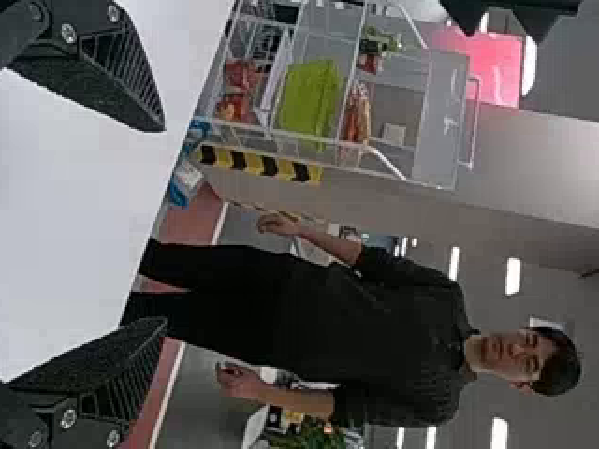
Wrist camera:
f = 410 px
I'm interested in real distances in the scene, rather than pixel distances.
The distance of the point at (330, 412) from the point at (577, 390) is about 243 cm.
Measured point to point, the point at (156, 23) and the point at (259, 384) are 94 cm apart.
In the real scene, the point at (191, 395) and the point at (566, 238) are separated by 279 cm, point to point.
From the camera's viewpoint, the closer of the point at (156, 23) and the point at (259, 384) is the point at (156, 23).
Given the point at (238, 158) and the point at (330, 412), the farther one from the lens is the point at (238, 158).
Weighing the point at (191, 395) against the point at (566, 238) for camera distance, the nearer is the point at (566, 238).
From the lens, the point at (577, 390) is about 265 cm away.
